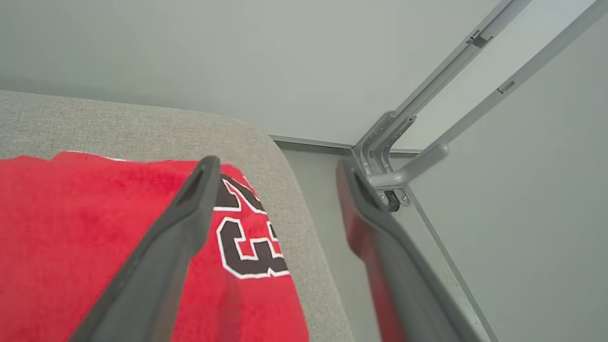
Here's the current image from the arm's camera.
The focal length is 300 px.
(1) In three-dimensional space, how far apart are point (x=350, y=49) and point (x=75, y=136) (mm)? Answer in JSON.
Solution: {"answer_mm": 548}
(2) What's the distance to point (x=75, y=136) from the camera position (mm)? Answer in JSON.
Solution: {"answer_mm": 240}
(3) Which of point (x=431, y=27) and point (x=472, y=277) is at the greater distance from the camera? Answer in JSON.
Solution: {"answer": "point (x=472, y=277)"}
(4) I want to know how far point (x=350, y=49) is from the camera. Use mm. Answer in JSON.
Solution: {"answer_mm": 635}
